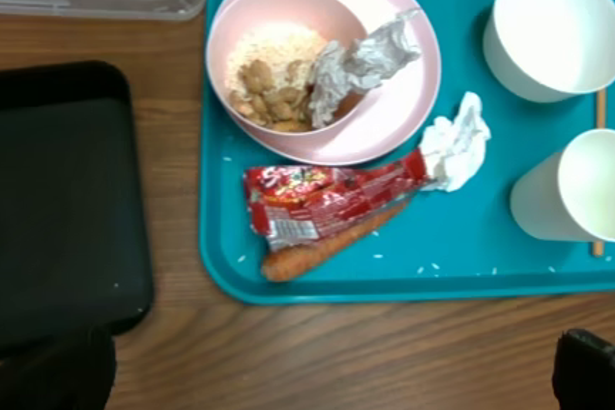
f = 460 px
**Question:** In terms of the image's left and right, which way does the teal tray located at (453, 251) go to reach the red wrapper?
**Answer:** left

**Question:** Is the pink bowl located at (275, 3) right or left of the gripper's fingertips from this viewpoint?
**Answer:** left

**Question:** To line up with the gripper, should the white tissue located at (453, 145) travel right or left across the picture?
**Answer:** left

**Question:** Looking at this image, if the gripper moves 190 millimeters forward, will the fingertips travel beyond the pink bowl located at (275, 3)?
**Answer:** no

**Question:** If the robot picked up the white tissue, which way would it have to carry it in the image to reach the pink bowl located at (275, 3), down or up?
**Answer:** up

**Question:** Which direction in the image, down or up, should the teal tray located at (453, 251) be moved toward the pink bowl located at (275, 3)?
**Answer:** up

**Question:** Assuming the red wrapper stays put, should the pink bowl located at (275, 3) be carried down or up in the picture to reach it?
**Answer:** down

